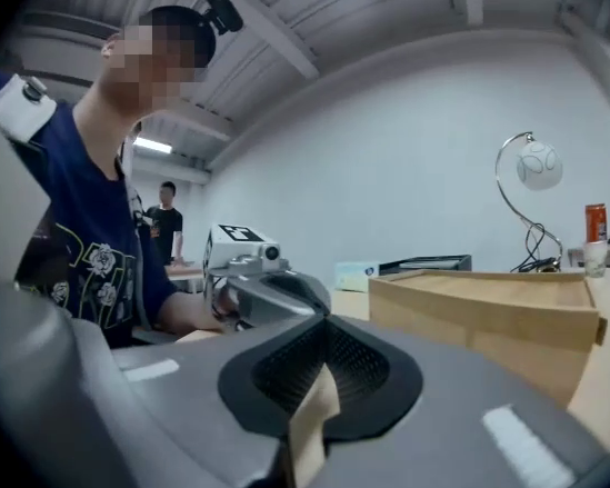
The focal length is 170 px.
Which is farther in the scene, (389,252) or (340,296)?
(389,252)

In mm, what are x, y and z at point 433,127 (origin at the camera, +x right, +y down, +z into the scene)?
(854, -789, 787)

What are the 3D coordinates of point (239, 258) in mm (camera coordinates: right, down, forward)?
(-83, 18, 207)

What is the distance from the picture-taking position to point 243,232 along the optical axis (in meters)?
0.244

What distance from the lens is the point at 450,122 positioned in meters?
0.712

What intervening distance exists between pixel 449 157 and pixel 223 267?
1.278 m

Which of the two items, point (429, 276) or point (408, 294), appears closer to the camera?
point (408, 294)

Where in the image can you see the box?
(489,297)

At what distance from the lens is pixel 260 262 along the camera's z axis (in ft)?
0.694

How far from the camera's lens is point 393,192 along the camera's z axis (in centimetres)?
99.8

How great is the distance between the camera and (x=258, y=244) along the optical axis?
22.6cm

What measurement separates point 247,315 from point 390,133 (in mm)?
1372

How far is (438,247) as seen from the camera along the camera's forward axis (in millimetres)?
838

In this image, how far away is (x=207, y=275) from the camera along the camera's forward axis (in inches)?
7.69

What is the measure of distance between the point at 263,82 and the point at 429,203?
8.143 feet

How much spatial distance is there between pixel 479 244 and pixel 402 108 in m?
1.093

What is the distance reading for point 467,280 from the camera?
16.0cm

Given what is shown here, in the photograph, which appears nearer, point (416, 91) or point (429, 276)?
point (429, 276)
